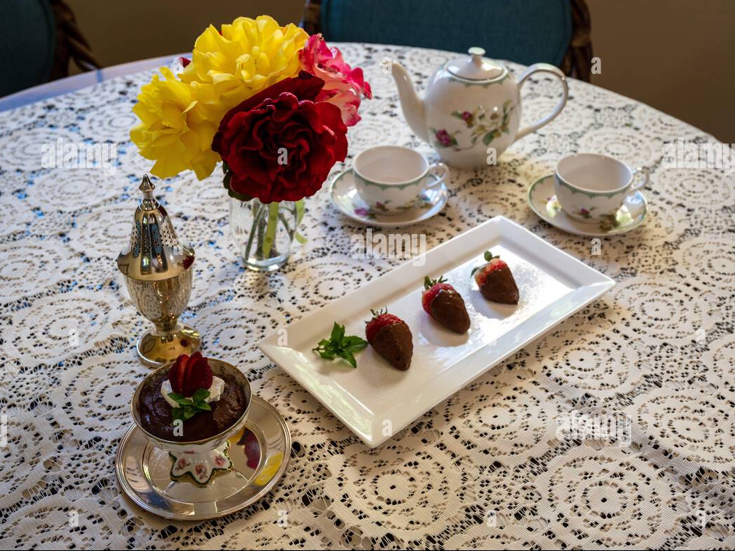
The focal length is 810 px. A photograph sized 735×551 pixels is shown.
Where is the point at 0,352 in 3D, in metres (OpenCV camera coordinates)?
(-0.46, 0.10, 1.01)

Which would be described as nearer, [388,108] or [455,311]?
[455,311]

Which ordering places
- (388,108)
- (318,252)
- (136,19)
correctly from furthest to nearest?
(136,19) → (388,108) → (318,252)

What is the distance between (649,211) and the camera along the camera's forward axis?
129 centimetres

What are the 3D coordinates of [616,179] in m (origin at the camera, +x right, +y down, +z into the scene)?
(0.40, -0.15, 1.29)

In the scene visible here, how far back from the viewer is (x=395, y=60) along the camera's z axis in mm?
1610

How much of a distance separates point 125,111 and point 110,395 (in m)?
0.70

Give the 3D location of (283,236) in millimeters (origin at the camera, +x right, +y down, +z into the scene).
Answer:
(-121, -56, 1169)

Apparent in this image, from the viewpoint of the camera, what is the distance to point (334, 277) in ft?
3.77

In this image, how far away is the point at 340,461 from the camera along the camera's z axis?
2.91ft

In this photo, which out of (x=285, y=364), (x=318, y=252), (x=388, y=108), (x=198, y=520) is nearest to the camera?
(x=198, y=520)

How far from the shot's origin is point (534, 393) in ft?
3.19

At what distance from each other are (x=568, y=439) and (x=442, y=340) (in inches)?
8.2

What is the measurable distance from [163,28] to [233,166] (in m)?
1.83

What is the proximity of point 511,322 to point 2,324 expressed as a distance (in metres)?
0.66

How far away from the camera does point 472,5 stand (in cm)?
182

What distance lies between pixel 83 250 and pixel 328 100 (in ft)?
1.48

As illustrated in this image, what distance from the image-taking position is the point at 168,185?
4.32 ft

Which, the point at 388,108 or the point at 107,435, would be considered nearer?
the point at 107,435

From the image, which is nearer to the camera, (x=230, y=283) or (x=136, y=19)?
(x=230, y=283)

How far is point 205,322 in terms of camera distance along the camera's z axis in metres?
1.07

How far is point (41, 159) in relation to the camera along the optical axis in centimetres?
136

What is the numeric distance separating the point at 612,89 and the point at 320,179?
74.2 inches
